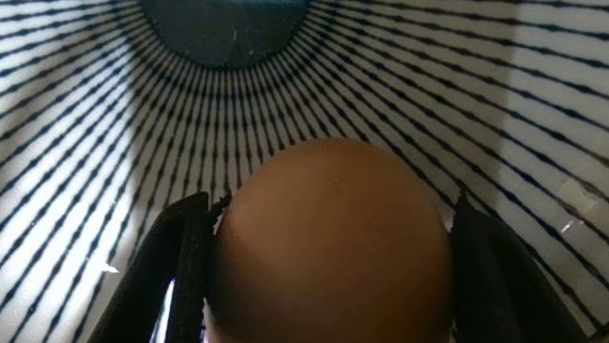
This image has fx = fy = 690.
> Work out how far the surface at (203, 111) is from the camera's viewpoint.
Somewhere near 13.3 cm.
> Depth of the surface at (263, 105) from the viewer?
The surface at (263, 105) sits about 13.3 cm away.
> Tell me how far into the scene the surface at (536, 129) sits, measured from the camera.
That's 12.7 cm.
> Tell me the distance between the camera and the surface at (602, 316).
About 12.5 cm from the camera.
> Give me the depth of the surface at (390, 136).
I'd say 13.4 cm.
> Find the distance between the surface at (267, 91) and the camera.
Maybe 13.2 cm.
> In the actual world, the surface at (267, 91) is how far from the surface at (203, 111)?
1.3 cm
